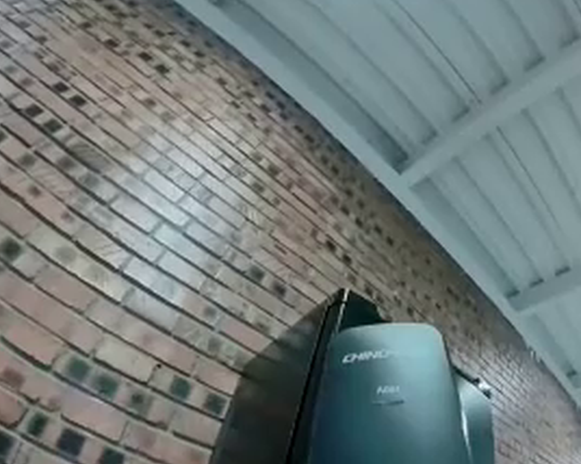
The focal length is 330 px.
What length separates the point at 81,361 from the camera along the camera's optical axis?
21.96 inches

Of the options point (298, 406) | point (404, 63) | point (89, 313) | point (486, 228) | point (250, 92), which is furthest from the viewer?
point (486, 228)

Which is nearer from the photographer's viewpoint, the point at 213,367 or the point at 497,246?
the point at 213,367

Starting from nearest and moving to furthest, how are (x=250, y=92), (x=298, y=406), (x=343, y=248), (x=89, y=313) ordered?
(x=298, y=406)
(x=89, y=313)
(x=343, y=248)
(x=250, y=92)

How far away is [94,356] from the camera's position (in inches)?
22.67

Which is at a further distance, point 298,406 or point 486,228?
point 486,228

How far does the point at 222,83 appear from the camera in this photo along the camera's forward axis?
4.317ft

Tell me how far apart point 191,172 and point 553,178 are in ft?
6.73

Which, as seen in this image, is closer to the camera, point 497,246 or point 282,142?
point 282,142

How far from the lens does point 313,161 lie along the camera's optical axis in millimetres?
1400

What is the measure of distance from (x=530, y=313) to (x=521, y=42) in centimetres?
198.5

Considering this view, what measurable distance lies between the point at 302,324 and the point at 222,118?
89.5 cm

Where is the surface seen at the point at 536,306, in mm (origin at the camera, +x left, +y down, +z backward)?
(-1919, 498, -2060)

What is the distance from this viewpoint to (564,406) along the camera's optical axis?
1.92 m

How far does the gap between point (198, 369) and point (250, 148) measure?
782 millimetres

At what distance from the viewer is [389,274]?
4.238ft

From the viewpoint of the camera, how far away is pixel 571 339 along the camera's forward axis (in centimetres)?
226.7

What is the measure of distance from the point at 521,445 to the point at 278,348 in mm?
1647

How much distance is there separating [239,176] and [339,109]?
115.6 cm

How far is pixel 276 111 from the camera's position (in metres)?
1.45

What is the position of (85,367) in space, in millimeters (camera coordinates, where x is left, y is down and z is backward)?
(390, 220, -555)

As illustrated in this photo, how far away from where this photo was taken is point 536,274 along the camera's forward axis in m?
2.12

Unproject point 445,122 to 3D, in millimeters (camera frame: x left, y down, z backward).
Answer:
(-865, -691, -1831)
